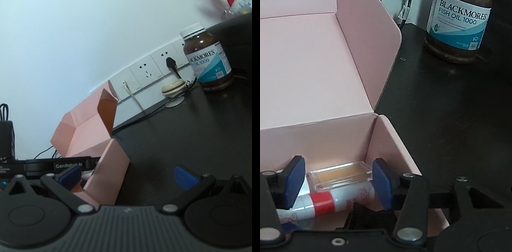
(1) Please tell me the depth of pixel (x=342, y=212) as seen from the camera. Round it.
Solution: 16 cm
(2) Along the viewing direction, how far away is pixel (x=406, y=0)? Round it.
Solution: 46 cm
(3) i need the depth for the open pink cardboard box at (x=260, y=76)
Round it.
Solution: 15 cm
(4) For this image, determine the depth of pixel (x=365, y=152). Round it.
Solution: 19 cm
(5) Estimate the true distance between pixel (x=357, y=100) and pixel (x=434, y=9). Round it.
Solution: 26 cm
